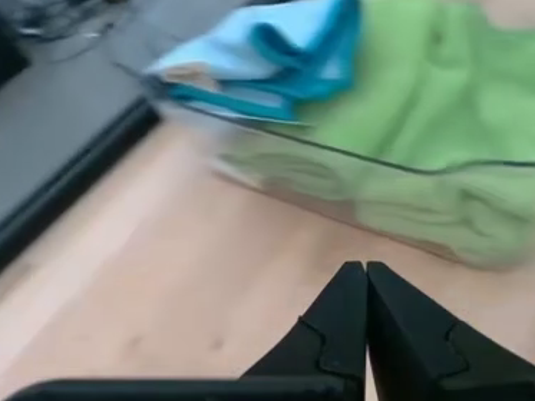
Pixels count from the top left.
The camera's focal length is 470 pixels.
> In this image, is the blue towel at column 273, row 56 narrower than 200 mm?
yes
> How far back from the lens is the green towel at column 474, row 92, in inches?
About 10.8 in.
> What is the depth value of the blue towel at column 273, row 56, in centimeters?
The depth is 24.3 cm.
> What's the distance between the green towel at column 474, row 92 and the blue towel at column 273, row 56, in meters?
Just about 0.121 m.
